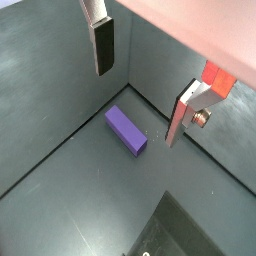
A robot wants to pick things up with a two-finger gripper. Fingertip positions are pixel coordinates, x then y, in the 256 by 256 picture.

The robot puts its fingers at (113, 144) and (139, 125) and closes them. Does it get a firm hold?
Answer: Yes

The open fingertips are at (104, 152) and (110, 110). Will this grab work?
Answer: No

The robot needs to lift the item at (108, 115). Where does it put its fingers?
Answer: [[114, 144], [134, 119]]

